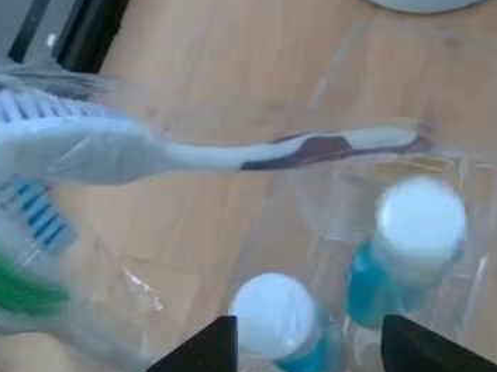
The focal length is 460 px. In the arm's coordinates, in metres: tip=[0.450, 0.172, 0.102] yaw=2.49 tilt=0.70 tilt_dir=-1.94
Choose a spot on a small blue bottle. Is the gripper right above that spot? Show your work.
Small blue bottle: pixel (404, 259)
Where the gripper would land: (310, 333)
Offset right in the picture ≈ 0.024 m
Offset up in the picture ≈ 0.018 m
Picture right, in the arm's axes = (cos(yaw), sin(yaw)) = (cos(2.49), sin(2.49)) = (-0.795, 0.606)
Picture up, in the arm's axes = (-sin(yaw), cos(yaw)) = (-0.606, -0.795)
Move = offset right * picture right + offset up * picture up = 0.024 * (-0.795, 0.606) + 0.018 * (-0.606, -0.795) = (-0.030, 0.000) m
Target = tip + move = (0.450, 0.172) + (-0.030, 0.000) = (0.420, 0.172) m
Distance to move = sqrt((-0.030)^2 + 0.000^2) = 0.030 m
Lined up (within 0.02 m)? 0.030 >= 0.02, so no
